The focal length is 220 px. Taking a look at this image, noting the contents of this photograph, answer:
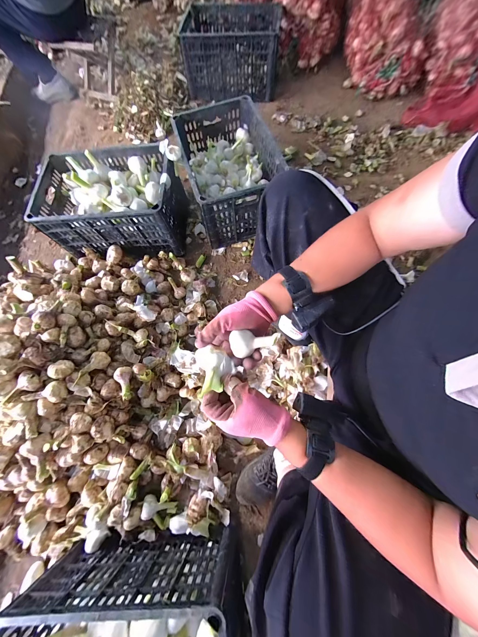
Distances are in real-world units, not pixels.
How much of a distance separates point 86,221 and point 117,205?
0.111 meters

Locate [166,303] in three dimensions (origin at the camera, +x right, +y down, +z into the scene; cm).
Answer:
(-25.6, -5.4, 76.2)

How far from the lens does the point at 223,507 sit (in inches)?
22.79

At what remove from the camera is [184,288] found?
2.583 feet

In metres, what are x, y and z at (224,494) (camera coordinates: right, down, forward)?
(-0.038, 0.471, 0.577)

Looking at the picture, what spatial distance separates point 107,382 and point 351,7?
189.6 cm

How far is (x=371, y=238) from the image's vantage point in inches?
12.39

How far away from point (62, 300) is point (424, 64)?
180.5cm

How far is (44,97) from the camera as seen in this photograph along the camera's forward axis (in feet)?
3.556

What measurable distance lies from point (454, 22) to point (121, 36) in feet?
5.510

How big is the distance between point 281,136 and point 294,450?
4.134ft

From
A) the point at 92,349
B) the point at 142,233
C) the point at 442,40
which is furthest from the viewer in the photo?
the point at 442,40

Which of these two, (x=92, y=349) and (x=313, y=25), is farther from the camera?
(x=313, y=25)

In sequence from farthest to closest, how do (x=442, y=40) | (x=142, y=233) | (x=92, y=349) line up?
(x=442, y=40) > (x=142, y=233) > (x=92, y=349)

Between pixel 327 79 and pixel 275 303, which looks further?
pixel 327 79

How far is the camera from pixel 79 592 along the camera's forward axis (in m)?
0.431

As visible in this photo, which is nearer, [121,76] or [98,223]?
[98,223]

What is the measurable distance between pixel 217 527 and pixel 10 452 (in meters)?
0.554

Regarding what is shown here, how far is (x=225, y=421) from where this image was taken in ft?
1.012

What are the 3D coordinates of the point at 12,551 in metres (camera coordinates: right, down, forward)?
(-0.605, 0.621, 0.577)

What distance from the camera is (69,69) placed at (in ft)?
3.841

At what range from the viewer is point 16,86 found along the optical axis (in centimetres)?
103.9

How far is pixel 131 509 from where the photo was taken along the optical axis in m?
0.560
